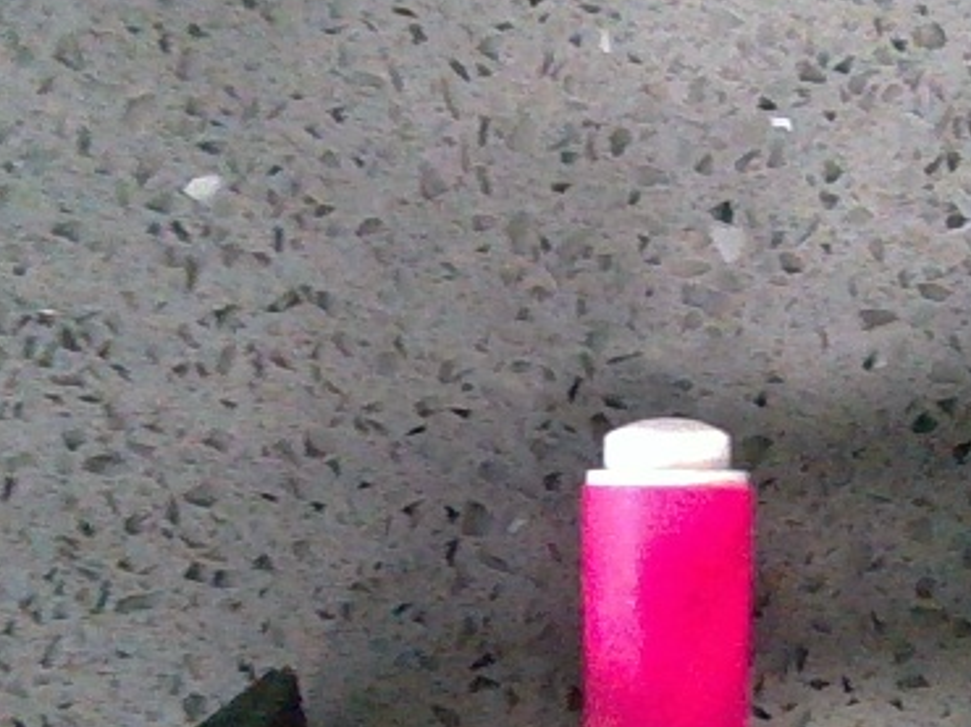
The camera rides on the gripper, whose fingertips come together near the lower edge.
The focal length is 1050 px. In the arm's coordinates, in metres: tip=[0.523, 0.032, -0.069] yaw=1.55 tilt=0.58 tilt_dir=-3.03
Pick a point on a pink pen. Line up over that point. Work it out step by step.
Pink pen: at (667, 513)
Going straight down, the gripper lands at: (702, 708)
Offset right in the image ≈ -0.003 m
Offset up in the image ≈ 0.019 m
Image right, in the arm's axes = (cos(yaw), sin(yaw)) = (cos(1.55), sin(1.55)) = (0.021, 1.000)
Image up, in the arm's axes = (-sin(yaw), cos(yaw)) = (-1.000, 0.021)
Move = offset right · image right + offset up · image up = -0.003 · (0.021, 1.000) + 0.019 · (-1.000, 0.021) = (-0.019, -0.003) m
New position = tip + move = (0.523, 0.032) + (-0.019, -0.003) = (0.504, 0.029) m
Distance to move = √((-0.019)² + (-0.003)²) = 0.019 m
Already lined up (within 0.02 m)? 0.019 < 0.02, so yes
